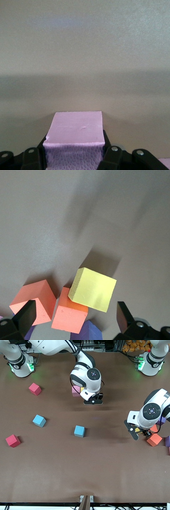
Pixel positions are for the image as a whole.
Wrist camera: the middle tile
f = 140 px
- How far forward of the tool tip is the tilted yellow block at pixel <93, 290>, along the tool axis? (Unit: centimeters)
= 7.1
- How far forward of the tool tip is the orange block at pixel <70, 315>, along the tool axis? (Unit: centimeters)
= 9.6
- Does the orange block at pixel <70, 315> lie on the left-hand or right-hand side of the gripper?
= left
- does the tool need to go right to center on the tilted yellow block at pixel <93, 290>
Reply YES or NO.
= YES
